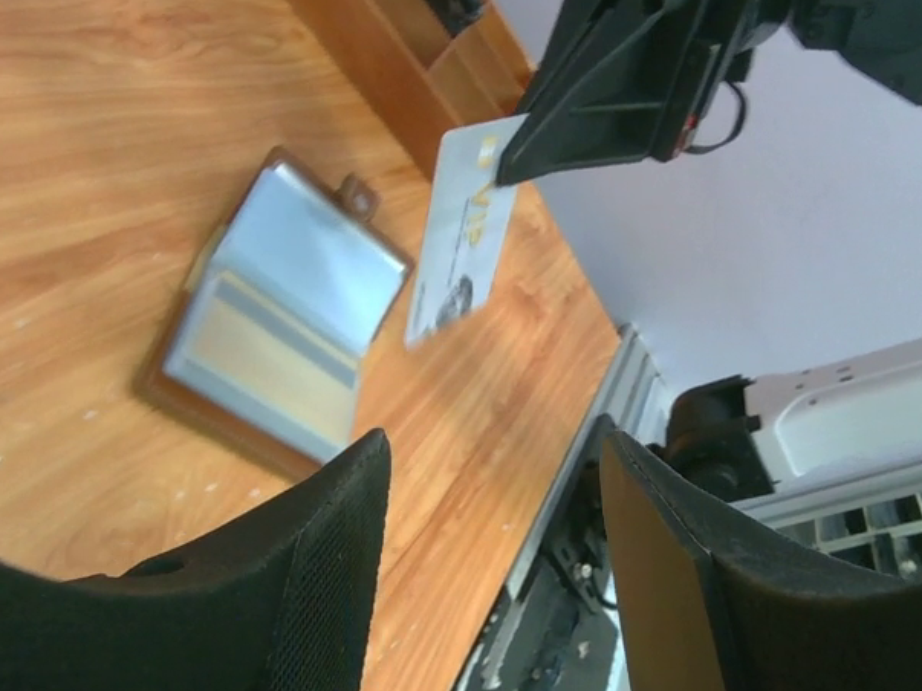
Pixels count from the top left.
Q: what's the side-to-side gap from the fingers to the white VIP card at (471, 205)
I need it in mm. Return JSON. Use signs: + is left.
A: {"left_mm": 13}
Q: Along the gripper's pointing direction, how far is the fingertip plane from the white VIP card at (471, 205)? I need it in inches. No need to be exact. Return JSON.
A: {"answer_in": 4}
